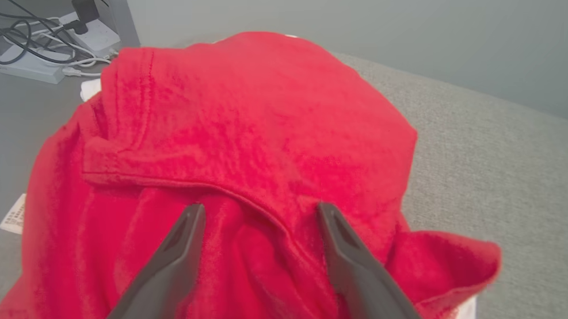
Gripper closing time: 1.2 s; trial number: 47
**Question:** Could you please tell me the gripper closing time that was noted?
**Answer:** The gripper closing time noted was 1.2 s.

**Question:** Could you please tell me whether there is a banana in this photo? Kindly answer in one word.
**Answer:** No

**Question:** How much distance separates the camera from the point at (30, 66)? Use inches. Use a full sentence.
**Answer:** The point at (30, 66) is at a depth of 26.9 in.

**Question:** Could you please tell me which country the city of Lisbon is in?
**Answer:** Lisbon is in Portugal.

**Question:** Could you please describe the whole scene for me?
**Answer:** A bright red cloth lies in a rumpled heap on a grey surface, with two dark gripper fingers in front of it. A plain, pale grey surface rises behind it, and some cables and a dark plug can be seen in the upper left corner.

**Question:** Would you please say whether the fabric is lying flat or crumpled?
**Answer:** Crumpled and loosely draped

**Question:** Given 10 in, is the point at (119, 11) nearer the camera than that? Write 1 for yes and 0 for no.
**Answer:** 0

